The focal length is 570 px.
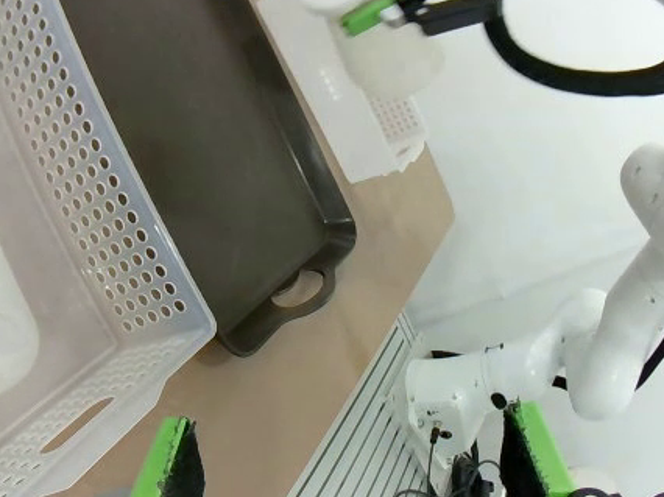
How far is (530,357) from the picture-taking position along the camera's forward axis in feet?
3.07

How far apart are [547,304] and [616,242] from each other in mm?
335

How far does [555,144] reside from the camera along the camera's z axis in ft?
5.29

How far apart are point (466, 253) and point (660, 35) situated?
0.98 meters

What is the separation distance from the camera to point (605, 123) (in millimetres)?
1524

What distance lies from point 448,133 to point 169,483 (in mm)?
1696

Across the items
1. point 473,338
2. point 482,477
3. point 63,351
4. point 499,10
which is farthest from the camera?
point 473,338

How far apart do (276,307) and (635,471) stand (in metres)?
1.76

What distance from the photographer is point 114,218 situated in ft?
1.03

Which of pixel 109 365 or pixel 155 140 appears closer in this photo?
pixel 109 365

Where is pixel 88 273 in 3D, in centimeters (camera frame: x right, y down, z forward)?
(-15.5, 1.5, 33.6)

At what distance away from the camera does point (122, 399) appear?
26.6 cm

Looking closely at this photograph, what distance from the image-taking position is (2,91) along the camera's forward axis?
309mm

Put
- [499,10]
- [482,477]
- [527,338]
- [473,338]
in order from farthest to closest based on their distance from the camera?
[473,338], [482,477], [527,338], [499,10]

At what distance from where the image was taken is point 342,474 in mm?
771

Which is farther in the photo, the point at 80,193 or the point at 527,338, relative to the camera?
the point at 527,338

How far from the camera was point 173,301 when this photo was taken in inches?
12.67

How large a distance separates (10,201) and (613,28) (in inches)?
59.88

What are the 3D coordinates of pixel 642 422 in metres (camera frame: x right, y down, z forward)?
(1.040, 0.578, 1.625)

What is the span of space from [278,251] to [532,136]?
4.332 ft

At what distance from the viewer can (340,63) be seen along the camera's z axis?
65.6 centimetres

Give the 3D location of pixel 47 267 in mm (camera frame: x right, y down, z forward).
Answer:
(-175, 11, 318)

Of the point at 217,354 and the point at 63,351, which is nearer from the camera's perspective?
the point at 63,351
